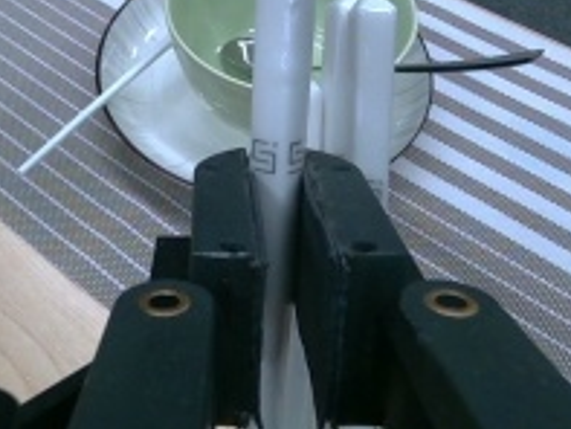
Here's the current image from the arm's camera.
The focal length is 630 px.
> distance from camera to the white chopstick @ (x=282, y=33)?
approx. 8.7 cm
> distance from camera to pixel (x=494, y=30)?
approx. 40.8 cm
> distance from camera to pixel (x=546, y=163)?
approx. 35.7 cm
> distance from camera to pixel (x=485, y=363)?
approx. 6.3 cm
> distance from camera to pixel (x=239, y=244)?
approx. 7.8 cm
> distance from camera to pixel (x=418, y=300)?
approx. 7.4 cm
